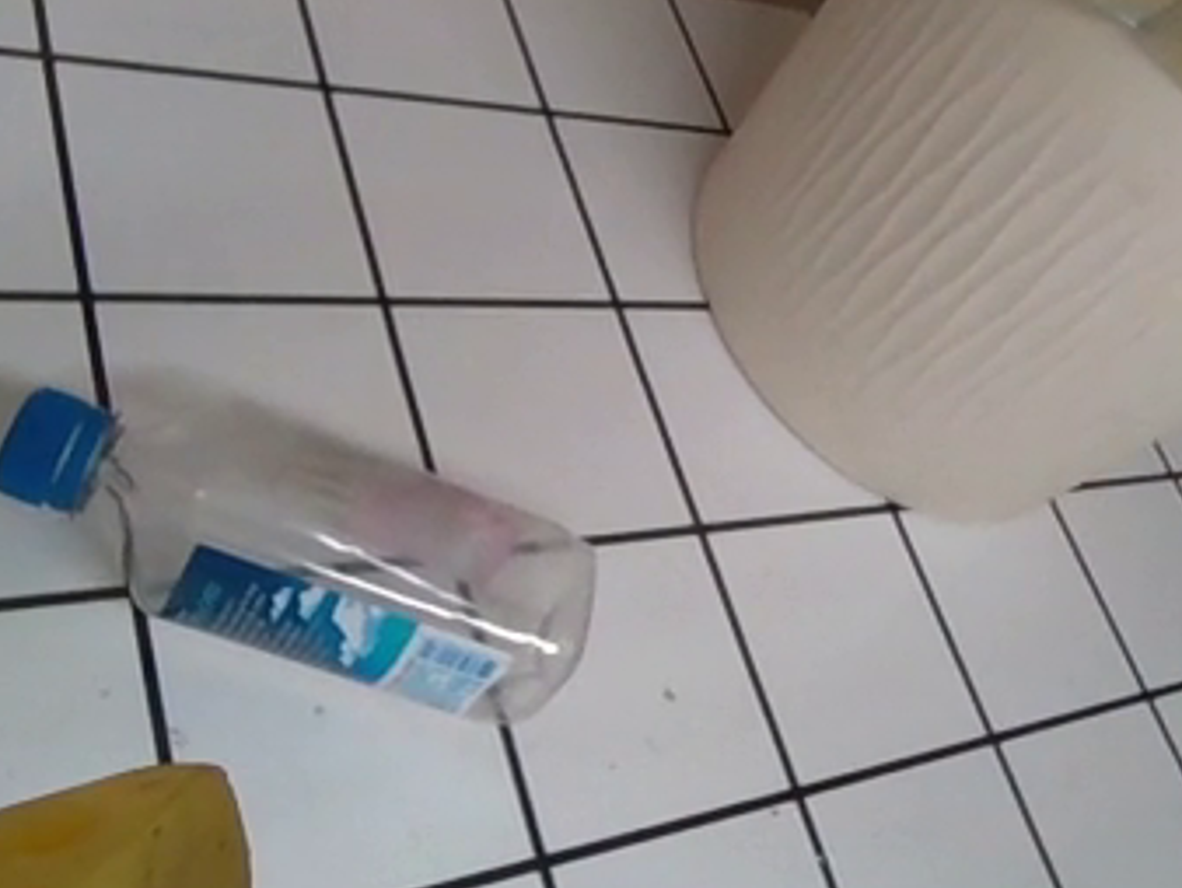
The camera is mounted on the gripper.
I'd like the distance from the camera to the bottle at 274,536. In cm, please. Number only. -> 38.7
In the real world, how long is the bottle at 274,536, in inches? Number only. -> 6.5
